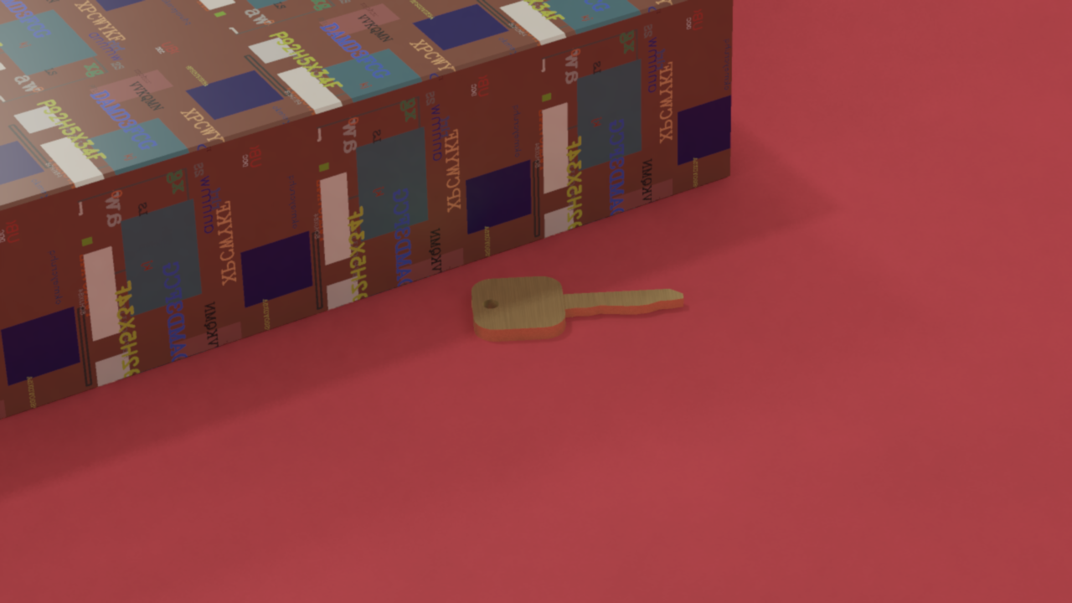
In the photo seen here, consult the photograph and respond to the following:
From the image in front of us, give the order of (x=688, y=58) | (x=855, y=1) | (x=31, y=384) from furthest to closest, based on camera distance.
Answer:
(x=855, y=1) > (x=688, y=58) > (x=31, y=384)

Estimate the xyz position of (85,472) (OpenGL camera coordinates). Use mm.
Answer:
(-104, -39, -777)

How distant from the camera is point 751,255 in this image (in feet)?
2.780

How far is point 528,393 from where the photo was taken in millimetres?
800

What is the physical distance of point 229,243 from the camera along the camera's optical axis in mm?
803

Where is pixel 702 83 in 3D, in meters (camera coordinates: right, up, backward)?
(0.042, 0.055, -0.856)

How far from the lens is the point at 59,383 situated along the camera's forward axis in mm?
798

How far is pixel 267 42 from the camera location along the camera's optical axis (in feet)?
2.706

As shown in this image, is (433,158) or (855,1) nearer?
(433,158)

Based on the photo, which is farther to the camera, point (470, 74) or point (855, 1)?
point (855, 1)

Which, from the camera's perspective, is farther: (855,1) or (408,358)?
(855,1)

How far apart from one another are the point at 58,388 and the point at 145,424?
2.3cm

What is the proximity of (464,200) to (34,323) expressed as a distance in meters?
0.114

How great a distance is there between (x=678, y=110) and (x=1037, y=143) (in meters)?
0.101

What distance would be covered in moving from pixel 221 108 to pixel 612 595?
0.511 ft

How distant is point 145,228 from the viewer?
788 millimetres

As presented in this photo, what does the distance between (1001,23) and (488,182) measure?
0.184m

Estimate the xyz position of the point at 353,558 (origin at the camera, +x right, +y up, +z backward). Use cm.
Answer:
(-4.1, -5.7, -74.9)

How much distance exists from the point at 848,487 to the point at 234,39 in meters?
0.189

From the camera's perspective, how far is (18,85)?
2.657ft

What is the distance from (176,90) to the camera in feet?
2.645

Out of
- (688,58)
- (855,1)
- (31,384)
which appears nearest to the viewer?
(31,384)

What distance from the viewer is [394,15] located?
0.835 meters
